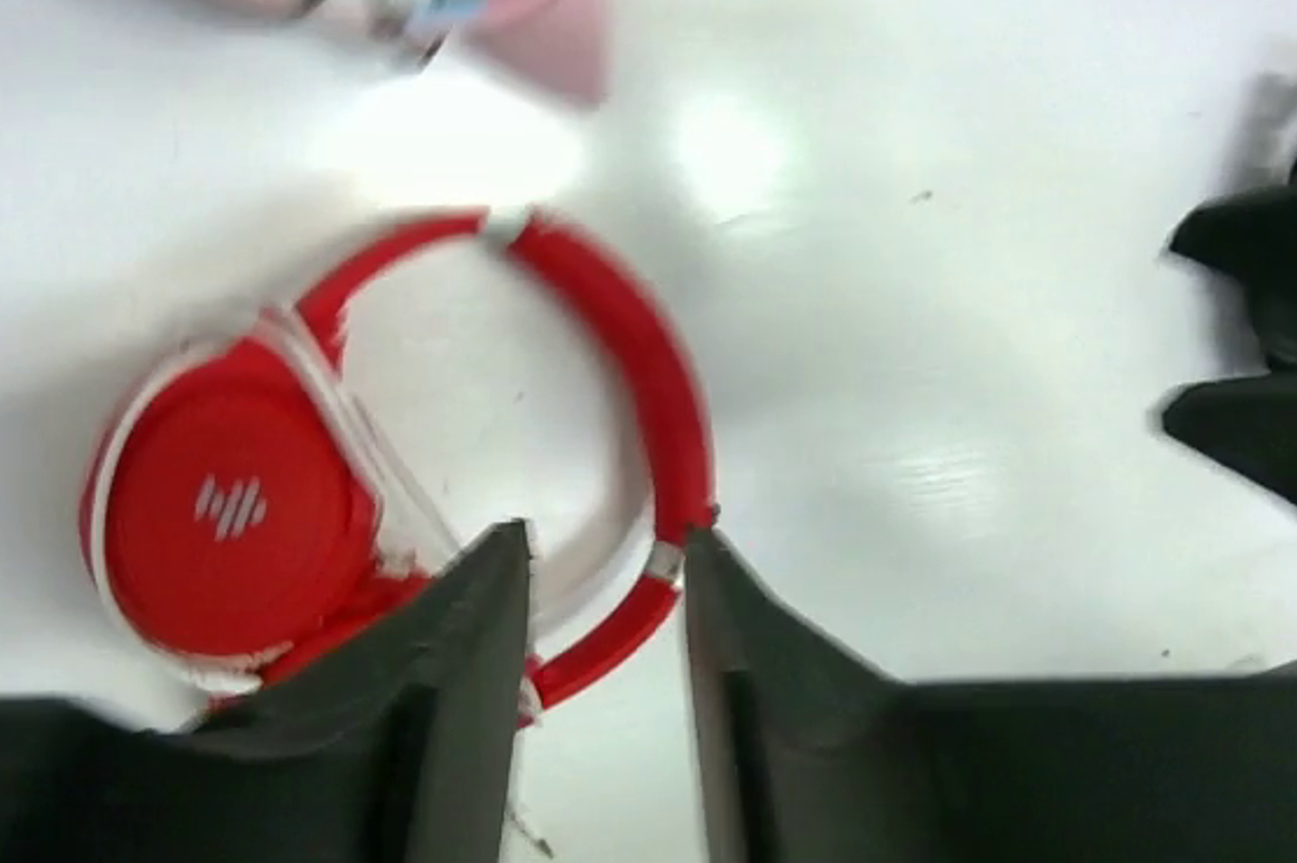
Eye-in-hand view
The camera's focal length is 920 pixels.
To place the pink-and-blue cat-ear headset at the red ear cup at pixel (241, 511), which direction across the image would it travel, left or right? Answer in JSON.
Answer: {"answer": "left"}
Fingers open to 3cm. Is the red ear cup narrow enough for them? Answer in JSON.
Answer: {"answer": false}
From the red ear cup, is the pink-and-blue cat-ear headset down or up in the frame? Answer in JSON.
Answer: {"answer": "up"}
